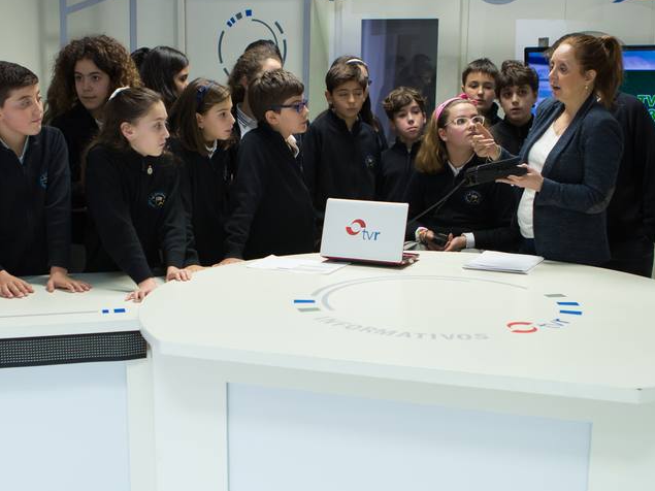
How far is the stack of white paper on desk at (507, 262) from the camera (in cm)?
283.4
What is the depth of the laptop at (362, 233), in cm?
286.5
